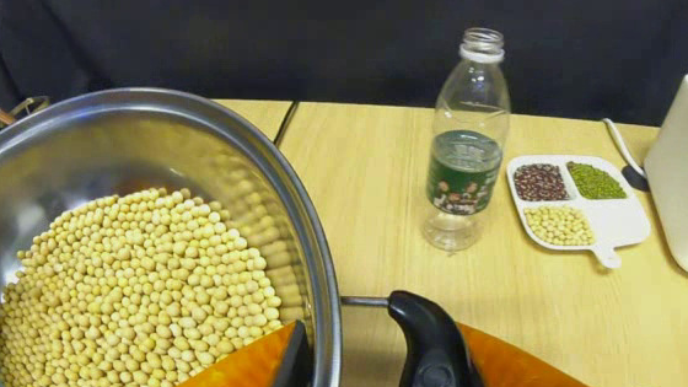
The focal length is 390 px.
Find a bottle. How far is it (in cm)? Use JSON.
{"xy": [472, 102], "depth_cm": 25.9}
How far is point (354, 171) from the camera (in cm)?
44.5
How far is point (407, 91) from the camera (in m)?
0.63
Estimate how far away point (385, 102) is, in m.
0.65
